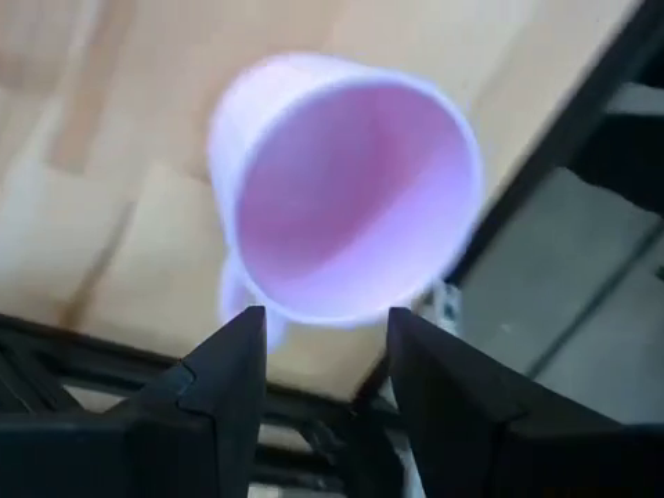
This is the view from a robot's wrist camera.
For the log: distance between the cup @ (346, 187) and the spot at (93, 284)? Straight line: 5.6 inches.
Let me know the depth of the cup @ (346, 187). Depth: 9.2 inches.
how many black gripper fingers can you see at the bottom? two fingers
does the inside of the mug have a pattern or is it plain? plain, no pattern
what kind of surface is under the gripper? it's a light wooden tabletop with dark edges.
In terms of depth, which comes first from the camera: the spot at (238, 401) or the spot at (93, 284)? That's the spot at (238, 401).
